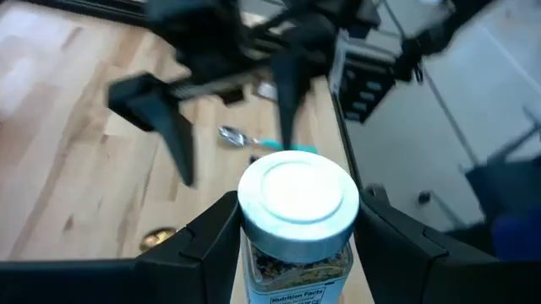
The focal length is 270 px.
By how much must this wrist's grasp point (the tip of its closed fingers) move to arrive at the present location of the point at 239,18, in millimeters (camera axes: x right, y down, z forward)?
(-37, -131, 115)

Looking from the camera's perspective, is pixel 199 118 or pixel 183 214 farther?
pixel 199 118

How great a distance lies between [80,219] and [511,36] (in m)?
5.18

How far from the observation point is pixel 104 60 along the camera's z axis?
0.54 metres

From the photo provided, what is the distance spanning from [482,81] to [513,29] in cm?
184.0

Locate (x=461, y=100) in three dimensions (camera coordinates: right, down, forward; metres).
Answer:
(1.766, -0.511, 2.543)

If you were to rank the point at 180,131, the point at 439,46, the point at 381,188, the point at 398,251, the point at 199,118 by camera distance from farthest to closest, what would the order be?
the point at 439,46, the point at 199,118, the point at 381,188, the point at 180,131, the point at 398,251

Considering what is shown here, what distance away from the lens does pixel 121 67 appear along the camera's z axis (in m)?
0.54

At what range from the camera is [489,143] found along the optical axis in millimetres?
2235

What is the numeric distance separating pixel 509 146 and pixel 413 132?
812mm

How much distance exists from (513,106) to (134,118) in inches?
140.38

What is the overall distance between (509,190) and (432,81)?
1805 mm

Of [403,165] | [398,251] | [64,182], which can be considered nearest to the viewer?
[398,251]

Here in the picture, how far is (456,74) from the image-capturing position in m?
2.83

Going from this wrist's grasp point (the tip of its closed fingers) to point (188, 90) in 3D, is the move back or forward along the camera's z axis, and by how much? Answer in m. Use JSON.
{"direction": "forward", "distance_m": 0.118}

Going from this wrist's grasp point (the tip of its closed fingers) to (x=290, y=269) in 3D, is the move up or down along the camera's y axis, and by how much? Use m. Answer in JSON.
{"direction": "down", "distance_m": 0.020}

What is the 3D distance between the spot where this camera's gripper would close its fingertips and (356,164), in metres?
0.48

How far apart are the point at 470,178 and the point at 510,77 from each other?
9.211ft

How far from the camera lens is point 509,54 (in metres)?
3.43

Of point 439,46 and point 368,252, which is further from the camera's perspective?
point 439,46

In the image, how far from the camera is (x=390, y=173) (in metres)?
1.74

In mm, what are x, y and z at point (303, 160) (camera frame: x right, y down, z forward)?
(12, 2, 108)

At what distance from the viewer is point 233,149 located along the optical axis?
0.50m

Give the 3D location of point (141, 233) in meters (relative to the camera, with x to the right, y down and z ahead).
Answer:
(-0.181, 0.109, 0.374)

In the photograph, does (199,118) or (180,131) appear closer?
(180,131)

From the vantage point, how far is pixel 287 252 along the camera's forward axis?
0.09 m

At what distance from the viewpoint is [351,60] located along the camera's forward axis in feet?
2.48
